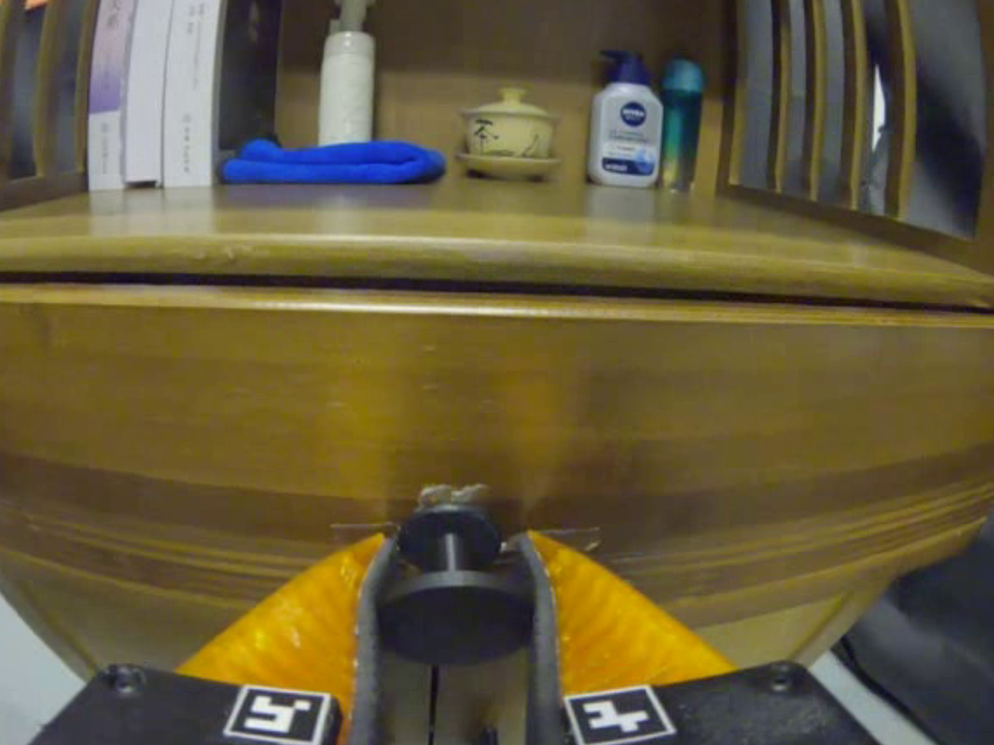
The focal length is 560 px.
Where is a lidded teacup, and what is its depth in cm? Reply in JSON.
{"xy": [509, 133], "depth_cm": 39.5}
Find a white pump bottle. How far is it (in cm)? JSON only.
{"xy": [349, 67], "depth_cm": 39.9}
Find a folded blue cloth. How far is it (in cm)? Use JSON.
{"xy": [335, 161], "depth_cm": 34.1}
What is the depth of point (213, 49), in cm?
29.3
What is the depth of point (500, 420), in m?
0.140
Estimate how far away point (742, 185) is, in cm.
45.3
